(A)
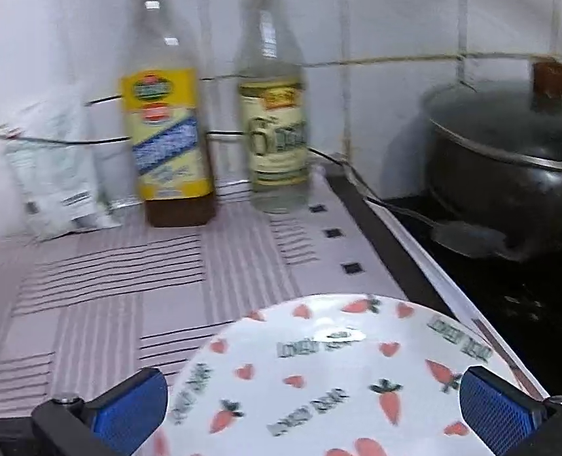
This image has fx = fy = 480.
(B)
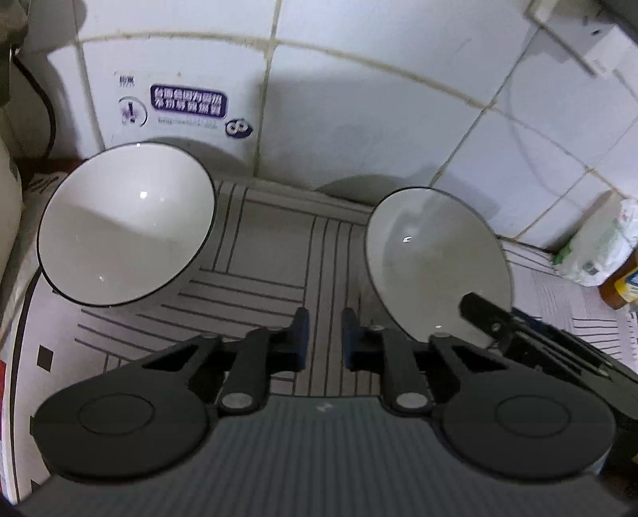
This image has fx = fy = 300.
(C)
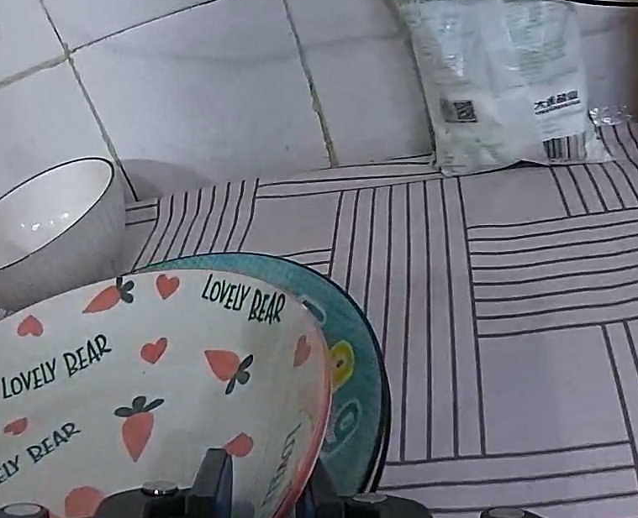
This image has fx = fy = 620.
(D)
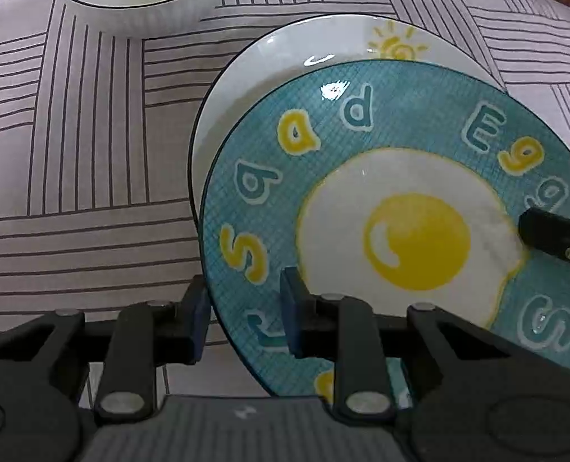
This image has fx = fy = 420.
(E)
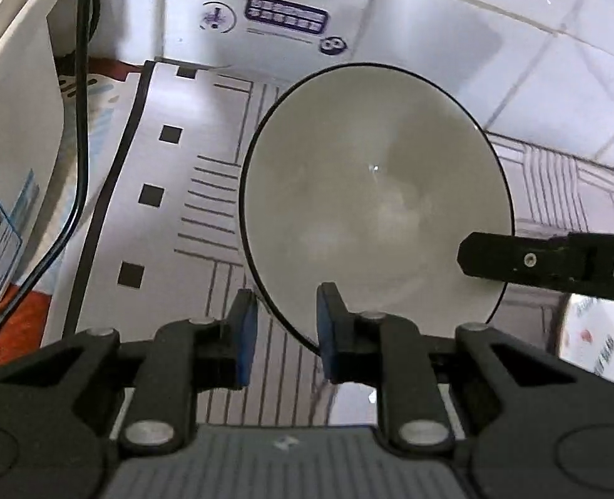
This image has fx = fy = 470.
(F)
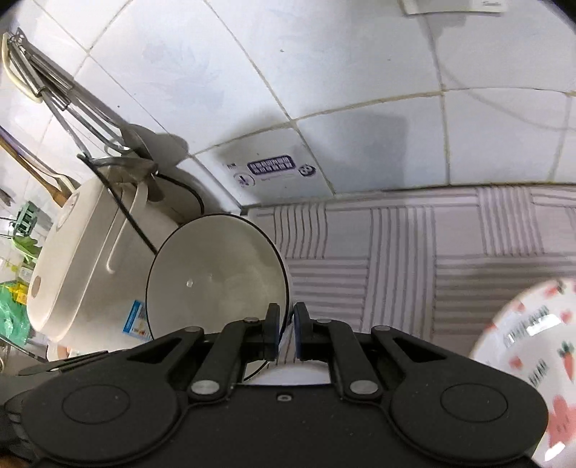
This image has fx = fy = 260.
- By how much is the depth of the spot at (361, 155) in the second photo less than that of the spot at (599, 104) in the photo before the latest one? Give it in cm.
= 14
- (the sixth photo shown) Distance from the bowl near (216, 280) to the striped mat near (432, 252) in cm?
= 21
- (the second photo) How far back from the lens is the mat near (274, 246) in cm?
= 22
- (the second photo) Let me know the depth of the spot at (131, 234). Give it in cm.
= 19
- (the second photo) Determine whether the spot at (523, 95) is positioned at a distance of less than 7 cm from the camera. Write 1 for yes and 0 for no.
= 0
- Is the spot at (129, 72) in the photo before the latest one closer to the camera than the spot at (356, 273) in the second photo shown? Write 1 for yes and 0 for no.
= 0
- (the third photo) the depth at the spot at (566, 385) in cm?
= 23
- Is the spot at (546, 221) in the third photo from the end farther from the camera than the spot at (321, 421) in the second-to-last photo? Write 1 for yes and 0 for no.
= 0
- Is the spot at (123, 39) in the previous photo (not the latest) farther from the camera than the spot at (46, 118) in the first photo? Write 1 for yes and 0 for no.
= 0
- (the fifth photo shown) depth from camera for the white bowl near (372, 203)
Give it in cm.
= 19
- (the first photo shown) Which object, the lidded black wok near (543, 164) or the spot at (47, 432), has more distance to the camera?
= lidded black wok near (543, 164)
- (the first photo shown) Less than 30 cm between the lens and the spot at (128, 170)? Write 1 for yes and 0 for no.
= 0
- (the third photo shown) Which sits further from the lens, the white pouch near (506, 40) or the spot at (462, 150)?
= spot at (462, 150)
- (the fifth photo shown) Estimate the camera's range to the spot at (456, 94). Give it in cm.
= 38
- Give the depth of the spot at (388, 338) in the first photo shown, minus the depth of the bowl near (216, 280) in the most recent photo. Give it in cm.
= 12
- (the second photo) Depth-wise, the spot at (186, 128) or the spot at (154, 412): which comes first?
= spot at (154, 412)
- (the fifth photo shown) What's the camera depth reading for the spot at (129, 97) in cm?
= 33
